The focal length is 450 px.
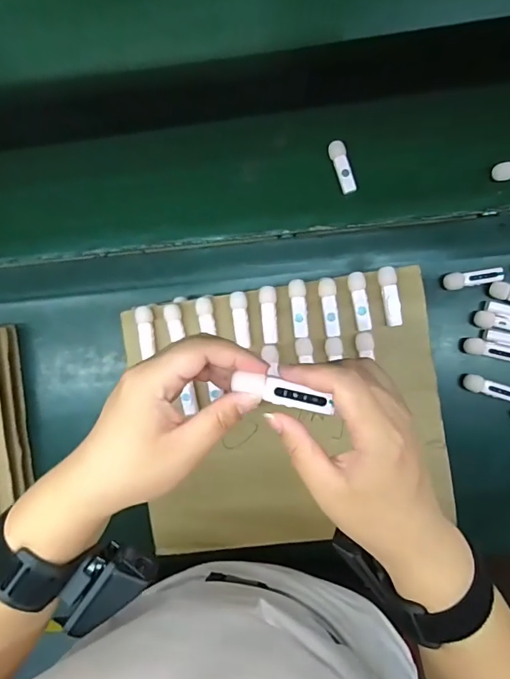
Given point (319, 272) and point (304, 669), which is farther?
point (319, 272)

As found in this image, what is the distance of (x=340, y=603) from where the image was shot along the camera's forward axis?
451 millimetres

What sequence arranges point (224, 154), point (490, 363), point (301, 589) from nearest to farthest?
point (301, 589) < point (490, 363) < point (224, 154)

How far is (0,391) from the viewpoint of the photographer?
565 millimetres

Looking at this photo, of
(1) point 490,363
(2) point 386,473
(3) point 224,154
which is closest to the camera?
(2) point 386,473

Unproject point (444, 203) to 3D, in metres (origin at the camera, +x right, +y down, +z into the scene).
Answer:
(0.230, -0.166, 0.541)

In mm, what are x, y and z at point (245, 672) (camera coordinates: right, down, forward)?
(-5, 193, 257)

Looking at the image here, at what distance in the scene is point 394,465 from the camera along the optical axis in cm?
24.2

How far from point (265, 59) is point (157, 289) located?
0.34 metres

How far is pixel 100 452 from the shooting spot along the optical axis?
25.2 cm

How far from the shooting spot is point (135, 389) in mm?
247

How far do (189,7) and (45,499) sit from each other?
1.942 ft

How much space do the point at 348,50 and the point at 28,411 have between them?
627mm

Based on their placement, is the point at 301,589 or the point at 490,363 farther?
the point at 490,363

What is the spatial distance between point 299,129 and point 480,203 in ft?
0.78

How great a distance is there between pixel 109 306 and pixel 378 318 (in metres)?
0.34

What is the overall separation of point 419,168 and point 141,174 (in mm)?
350

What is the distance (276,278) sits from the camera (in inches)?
22.61

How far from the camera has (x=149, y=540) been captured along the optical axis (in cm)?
54.2

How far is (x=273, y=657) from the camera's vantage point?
278mm

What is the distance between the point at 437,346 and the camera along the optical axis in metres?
0.54

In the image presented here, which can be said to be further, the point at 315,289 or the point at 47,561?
the point at 315,289

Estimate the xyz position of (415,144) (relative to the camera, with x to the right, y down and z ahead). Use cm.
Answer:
(19.7, -23.9, 54.5)
